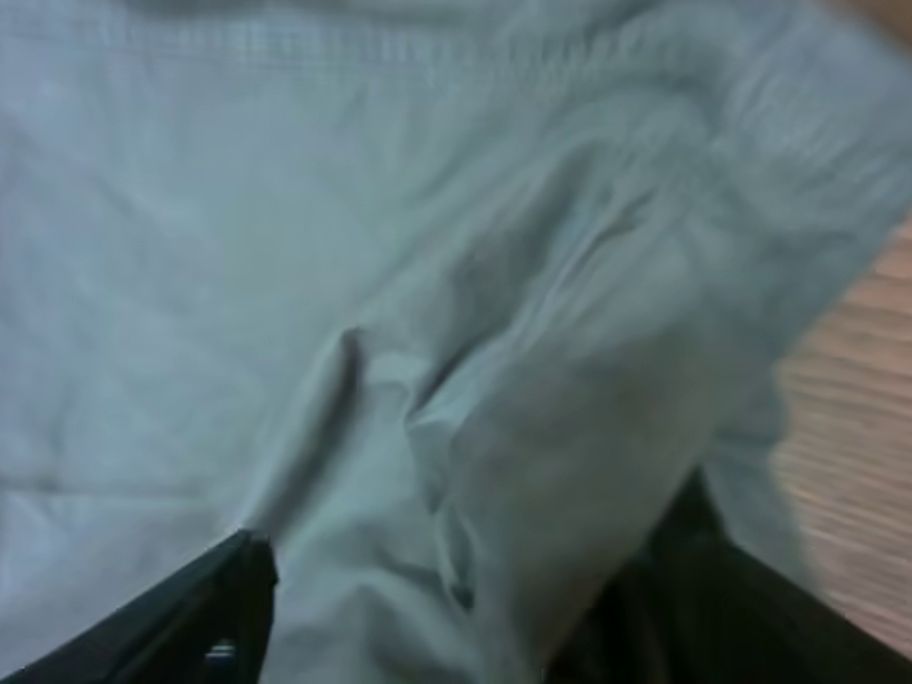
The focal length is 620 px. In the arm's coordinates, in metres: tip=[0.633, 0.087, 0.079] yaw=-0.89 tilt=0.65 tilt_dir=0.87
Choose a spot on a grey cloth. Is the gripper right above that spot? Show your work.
Grey cloth: pixel (356, 272)
Spot straight below the gripper: (517, 521)
Error right in the image: about -0.052 m
Error up in the image: about 0.077 m
Image right, in the arm's axes = (cos(yaw), sin(yaw)) = (cos(-0.89), sin(-0.89)) = (0.629, -0.777)
Image up, in the arm's axes = (-sin(yaw), cos(yaw)) = (0.777, 0.629)
Move = error right * image right + error up * image up = -0.052 * (0.629, -0.777) + 0.077 * (0.777, 0.629) = (0.027, 0.089) m
Goal = tip + move = (0.633, 0.087) + (0.027, 0.089) = (0.660, 0.176) m
Distance to move = sqrt(0.027^2 + 0.089^2) = 0.093 m
Lined up (within 0.02 m)? 0.093 >= 0.02, so no
